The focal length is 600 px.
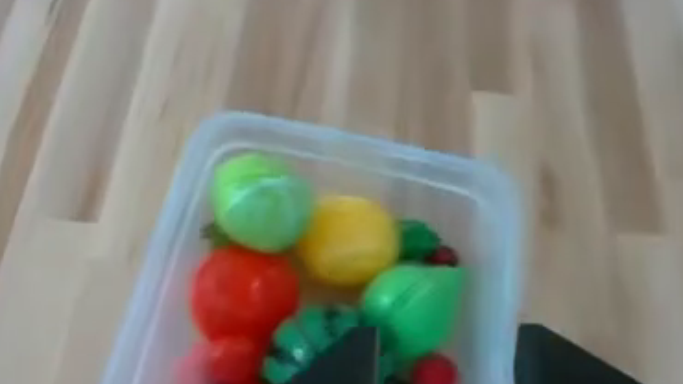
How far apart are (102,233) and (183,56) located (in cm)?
13.7

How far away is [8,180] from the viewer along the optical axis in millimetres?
365

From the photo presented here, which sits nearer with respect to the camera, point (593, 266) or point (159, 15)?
point (593, 266)

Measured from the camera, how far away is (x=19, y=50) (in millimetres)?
413

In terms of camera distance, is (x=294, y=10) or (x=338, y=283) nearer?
(x=338, y=283)

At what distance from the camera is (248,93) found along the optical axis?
0.412 metres

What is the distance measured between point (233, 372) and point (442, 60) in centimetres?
27.6

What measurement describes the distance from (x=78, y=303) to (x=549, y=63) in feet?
1.180

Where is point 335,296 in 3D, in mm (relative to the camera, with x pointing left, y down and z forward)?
(3, 57, 322)

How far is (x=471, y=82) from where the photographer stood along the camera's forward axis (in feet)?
1.429

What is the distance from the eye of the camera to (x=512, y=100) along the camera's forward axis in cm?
43.1

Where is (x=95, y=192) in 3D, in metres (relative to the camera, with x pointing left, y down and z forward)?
(0.142, 0.002, 0.366)

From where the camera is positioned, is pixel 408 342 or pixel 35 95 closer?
pixel 408 342

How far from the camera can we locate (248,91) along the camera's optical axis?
41.3 cm

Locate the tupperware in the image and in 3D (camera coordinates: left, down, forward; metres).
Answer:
[311, 324], at (0.014, 0.063, 0.283)

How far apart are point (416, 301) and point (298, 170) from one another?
13.4cm

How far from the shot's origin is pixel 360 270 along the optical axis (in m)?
0.311

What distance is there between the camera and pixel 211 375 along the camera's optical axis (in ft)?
0.916
